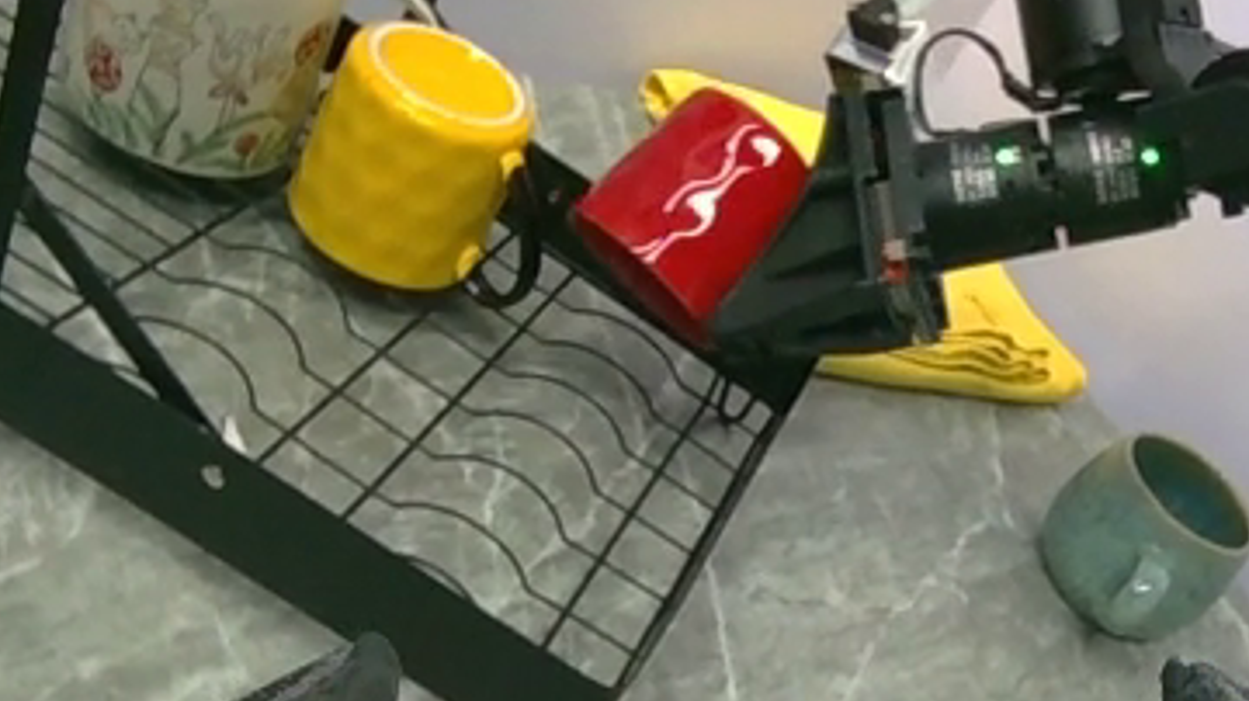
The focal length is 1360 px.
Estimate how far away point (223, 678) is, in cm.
46.8
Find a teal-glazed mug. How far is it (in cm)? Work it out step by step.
Location: (1146, 532)
Edges: (1078, 472), (1210, 605)
Size in the image = √((1210 − 1078)² + (605 − 472)²) = 187 px
Physical size ≈ 10.1 cm
Distance = focal length × physical size / size in the image = 1360 × 10.1 / 187 = 73.5 cm
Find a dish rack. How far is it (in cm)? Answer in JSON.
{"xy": [490, 487], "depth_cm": 59.1}
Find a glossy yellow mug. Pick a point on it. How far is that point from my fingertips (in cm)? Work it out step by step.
Where the fingertips would meet: pixel (773, 684), depth ≈ 14.9 cm
Glossy yellow mug: pixel (421, 133), depth ≈ 55.5 cm
Ahead = object depth − fingertip depth = 55.5 − 14.9 = 40.6 cm
Right of the fingertips ≈ -16.1 cm
Down from the fingertips ≈ -17.7 cm
Straight-line distance = √(ahead² + right² + down²) = √(40.6² + (-16.1)² + (-17.7)²) = 47.1 cm
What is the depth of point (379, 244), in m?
0.585
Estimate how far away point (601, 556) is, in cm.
56.5
